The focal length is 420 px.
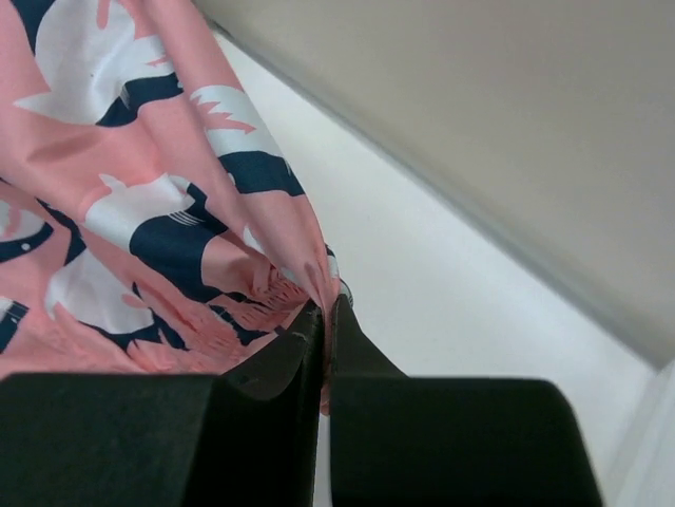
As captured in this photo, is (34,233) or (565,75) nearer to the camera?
(34,233)

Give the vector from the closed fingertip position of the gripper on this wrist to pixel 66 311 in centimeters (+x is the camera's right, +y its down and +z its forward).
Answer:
(-17.1, 1.9, 10.9)

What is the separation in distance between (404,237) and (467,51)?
0.26 m

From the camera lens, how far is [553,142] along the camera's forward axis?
0.48 m

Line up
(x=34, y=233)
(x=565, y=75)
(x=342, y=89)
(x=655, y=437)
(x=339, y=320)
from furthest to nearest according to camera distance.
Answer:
(x=342, y=89), (x=655, y=437), (x=565, y=75), (x=34, y=233), (x=339, y=320)

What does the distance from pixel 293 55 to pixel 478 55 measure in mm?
358

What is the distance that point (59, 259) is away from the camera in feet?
0.87

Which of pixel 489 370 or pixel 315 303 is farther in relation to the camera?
pixel 489 370

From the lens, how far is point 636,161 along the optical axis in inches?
16.74

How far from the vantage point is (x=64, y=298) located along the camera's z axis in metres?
0.26

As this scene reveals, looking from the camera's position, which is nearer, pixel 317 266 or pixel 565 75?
pixel 317 266

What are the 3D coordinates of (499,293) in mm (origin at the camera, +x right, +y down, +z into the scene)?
(216, 60, 585)

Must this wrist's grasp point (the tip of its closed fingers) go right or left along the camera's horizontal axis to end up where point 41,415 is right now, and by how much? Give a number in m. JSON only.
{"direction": "left", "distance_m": 0.018}

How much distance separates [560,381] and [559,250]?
0.577ft

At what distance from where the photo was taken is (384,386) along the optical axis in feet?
0.11

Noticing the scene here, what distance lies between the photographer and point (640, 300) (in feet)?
1.74

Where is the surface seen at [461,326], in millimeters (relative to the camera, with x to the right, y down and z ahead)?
(152, 101, 550)

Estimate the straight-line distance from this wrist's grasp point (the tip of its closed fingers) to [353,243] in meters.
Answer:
0.45

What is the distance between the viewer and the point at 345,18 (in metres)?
0.58

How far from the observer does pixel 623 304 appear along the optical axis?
55.3cm

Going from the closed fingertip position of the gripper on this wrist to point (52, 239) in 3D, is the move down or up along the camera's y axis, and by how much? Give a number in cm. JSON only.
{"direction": "up", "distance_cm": 2.6}

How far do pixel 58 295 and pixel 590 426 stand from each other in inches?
22.53

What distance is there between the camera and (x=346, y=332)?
0.348ft

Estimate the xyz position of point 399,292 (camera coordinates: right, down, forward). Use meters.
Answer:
(0.071, 0.056, 0.563)

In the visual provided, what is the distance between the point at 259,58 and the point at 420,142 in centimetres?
36.7

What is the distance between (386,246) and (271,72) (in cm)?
41.1

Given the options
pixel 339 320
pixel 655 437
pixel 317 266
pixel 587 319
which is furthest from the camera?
pixel 587 319
